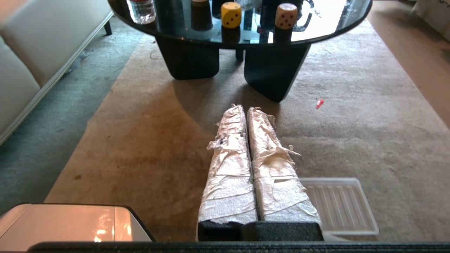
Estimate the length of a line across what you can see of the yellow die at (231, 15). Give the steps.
True size ≈ 5.2 cm
Edges: (220, 15), (241, 15)
Apparent size = 241 − 220 = 21 px
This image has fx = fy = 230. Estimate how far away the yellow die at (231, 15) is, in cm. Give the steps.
Distance = focal length × true size ÷ apparent size = 230 × 5.2 ÷ 21 = 57.0 cm
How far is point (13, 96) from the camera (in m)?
0.739
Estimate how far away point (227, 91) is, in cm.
108.3
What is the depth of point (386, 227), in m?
0.680
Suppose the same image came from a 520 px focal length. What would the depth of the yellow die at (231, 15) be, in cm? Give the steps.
Distance = focal length × true size ÷ apparent size = 520 × 5.2 ÷ 21 = 128.8 cm
